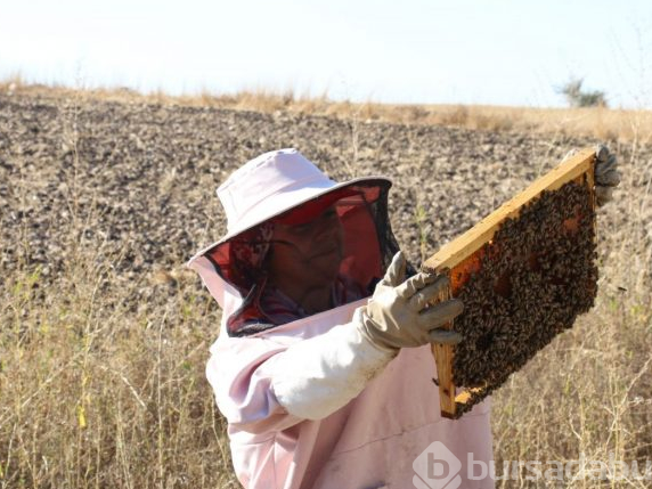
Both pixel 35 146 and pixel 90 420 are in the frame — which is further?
pixel 35 146

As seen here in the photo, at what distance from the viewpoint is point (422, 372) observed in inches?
99.1

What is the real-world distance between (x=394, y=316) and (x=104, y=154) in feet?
32.1

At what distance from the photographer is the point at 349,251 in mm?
2685

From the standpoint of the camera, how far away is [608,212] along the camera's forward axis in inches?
341

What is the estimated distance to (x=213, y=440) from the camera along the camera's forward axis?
418cm

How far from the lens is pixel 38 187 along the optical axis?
9357mm

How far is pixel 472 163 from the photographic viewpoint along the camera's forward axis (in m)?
12.1

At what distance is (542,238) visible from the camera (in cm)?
251

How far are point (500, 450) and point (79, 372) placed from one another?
1.87 meters

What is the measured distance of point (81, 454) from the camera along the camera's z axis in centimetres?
397

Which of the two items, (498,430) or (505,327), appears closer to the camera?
(505,327)

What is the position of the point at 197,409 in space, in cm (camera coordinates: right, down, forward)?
(-61, 79, 455)

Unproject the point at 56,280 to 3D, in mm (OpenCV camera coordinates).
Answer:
(-1777, 240, 6267)

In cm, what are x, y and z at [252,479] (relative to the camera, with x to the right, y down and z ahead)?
(-19, 61, 246)

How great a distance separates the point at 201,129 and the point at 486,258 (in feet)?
38.8

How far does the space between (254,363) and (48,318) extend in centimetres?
265

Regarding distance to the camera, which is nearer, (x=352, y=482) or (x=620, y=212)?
(x=352, y=482)

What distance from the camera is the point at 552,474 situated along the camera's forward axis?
3.90 m

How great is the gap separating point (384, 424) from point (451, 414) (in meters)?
0.39

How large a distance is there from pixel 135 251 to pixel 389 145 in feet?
19.7

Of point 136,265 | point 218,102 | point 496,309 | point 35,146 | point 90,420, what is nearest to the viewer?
point 496,309

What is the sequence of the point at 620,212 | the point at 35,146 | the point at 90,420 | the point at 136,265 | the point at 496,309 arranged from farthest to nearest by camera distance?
the point at 35,146, the point at 620,212, the point at 136,265, the point at 90,420, the point at 496,309
